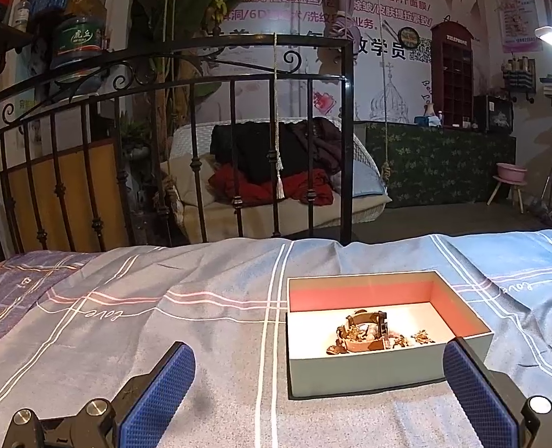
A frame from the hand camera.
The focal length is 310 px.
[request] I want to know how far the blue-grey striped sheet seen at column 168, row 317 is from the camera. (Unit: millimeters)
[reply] about 367 mm
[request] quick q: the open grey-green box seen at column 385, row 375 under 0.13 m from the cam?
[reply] no
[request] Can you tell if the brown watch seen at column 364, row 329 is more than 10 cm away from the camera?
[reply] yes
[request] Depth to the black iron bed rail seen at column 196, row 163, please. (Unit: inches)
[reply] about 33.8 in
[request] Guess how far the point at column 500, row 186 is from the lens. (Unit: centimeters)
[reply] about 253.5 cm
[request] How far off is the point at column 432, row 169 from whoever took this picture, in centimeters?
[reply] about 246.8 cm
